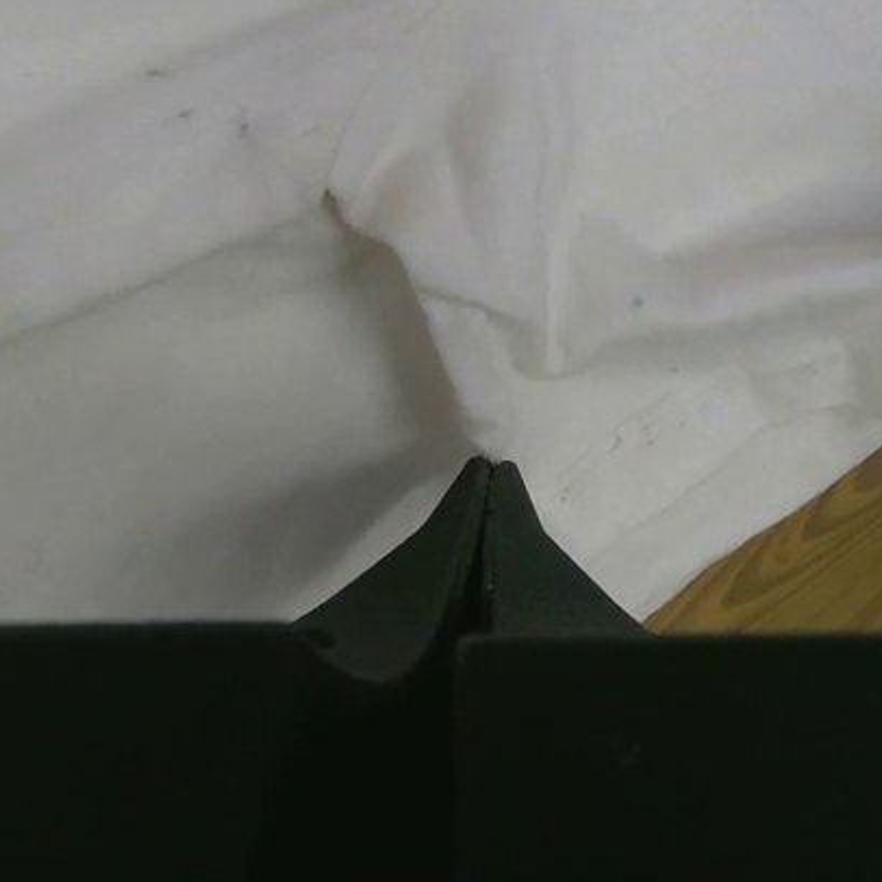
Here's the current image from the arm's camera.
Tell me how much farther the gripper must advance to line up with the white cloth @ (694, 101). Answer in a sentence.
Along the gripper's pointing direction, the white cloth @ (694, 101) lies ahead of the fingertips by 56 mm.
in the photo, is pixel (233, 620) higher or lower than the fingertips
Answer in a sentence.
Pixel (233, 620) is lower in the photo.
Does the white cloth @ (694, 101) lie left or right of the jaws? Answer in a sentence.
The lateral correction needed for the white cloth @ (694, 101) is to the right.
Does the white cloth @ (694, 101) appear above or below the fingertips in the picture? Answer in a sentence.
The white cloth @ (694, 101) appears above the fingertips in the picture.
